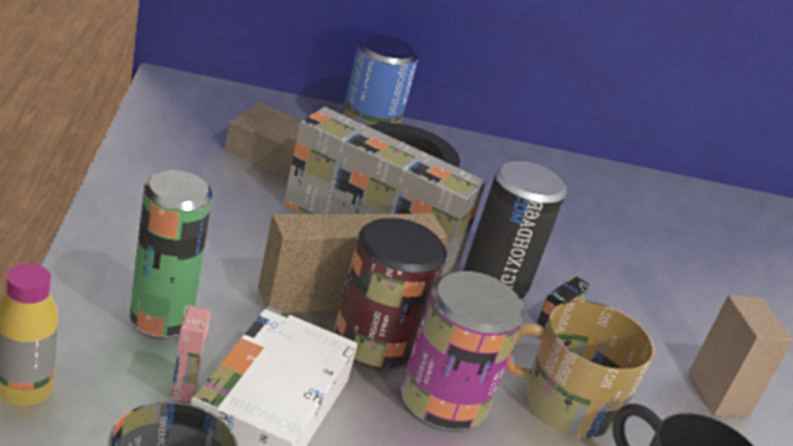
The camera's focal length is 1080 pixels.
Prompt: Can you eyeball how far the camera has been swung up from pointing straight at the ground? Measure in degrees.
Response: 58°

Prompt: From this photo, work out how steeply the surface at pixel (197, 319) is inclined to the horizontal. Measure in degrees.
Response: 0°

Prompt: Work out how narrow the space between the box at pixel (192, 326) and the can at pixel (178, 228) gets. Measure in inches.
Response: 1.7 in

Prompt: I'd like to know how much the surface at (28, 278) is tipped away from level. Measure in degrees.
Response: 0°

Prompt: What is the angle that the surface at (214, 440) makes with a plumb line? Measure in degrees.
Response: 2°

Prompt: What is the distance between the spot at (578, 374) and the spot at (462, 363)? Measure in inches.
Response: 4.0 in

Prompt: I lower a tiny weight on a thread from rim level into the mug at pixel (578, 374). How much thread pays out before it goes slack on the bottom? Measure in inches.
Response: 3.0 in

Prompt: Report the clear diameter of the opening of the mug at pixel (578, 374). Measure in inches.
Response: 3.3 in

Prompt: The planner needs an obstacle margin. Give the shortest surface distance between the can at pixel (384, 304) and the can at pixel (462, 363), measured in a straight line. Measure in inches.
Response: 0.4 in

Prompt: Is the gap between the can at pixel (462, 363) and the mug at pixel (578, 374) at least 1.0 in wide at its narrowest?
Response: no

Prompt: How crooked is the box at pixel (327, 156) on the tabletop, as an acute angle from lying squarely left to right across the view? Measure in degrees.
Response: 28°

